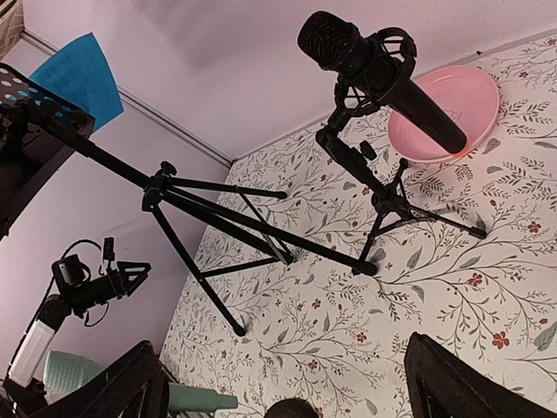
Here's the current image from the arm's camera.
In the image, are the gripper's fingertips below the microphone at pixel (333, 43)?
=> yes
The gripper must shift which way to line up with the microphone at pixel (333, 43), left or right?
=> right
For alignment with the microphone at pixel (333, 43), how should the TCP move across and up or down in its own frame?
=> right by 1.7 inches, then up by 4.6 inches
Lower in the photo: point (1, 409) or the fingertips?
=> point (1, 409)
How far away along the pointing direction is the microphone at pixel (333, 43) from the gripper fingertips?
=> 7.3 inches
